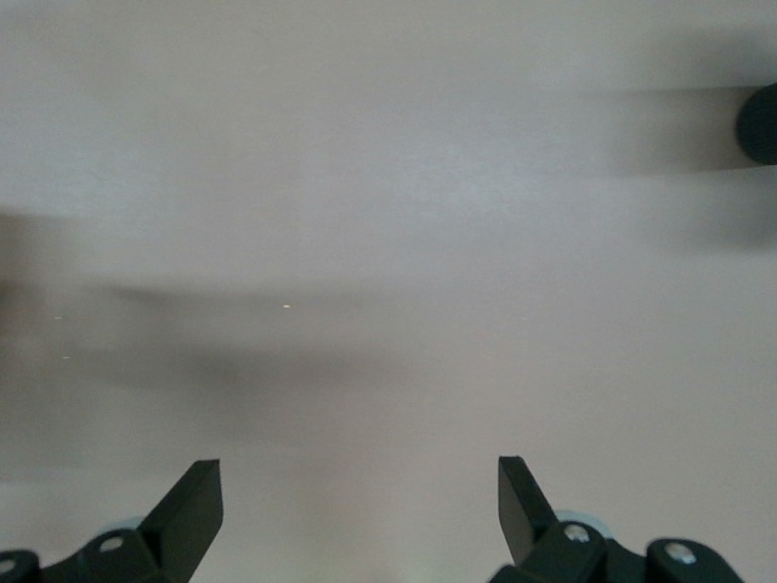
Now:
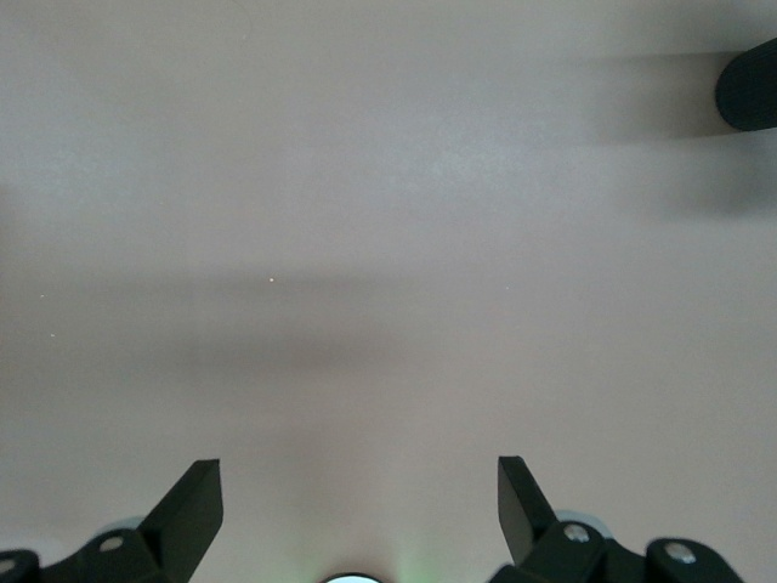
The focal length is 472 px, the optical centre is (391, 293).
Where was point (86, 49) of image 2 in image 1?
[113, 77]
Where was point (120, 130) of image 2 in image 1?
[142, 155]
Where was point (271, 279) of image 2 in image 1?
[286, 305]
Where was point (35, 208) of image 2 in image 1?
[55, 230]
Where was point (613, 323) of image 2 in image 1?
[632, 356]
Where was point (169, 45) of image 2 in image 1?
[193, 74]
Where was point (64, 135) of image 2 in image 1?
[87, 160]
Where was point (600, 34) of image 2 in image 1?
[619, 68]
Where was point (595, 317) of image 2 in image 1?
[613, 349]
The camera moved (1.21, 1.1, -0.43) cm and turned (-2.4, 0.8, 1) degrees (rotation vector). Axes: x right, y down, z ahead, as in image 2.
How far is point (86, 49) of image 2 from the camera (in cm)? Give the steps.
In image 1: (113, 77)
Lens distortion: small
Corrected for the turn = (113, 77) rotated by (2.4, -0.8, -1) degrees = (94, 56)
Shift in x = 94 - 86 = 8 px, too small to triangulate
Estimated depth: about 57.2 cm
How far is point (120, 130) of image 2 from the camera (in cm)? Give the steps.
In image 1: (142, 155)
Lens distortion: small
Corrected for the turn = (142, 155) rotated by (2.4, -0.8, -1) degrees = (128, 137)
Shift in x = 128 - 120 = 8 px, too small to triangulate
Estimated depth: about 59.0 cm
